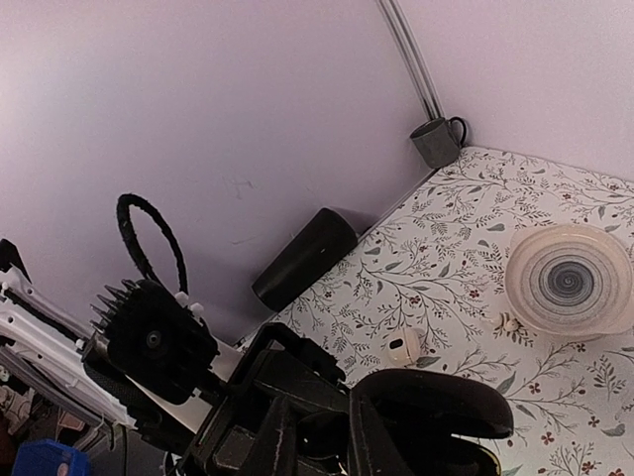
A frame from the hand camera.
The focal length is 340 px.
Distance of the point at (x=516, y=346) from the lens? (Unit: metres) Leave out the unit.
=> 0.350
How far does the point at (x=403, y=247) lie from the point of view of this shot? (Unit: metres) Leave out the unit.
=> 0.582
What is the distance between the camera and the point at (x=99, y=263)? (Unit: metres) Leave out the unit.
=> 0.503
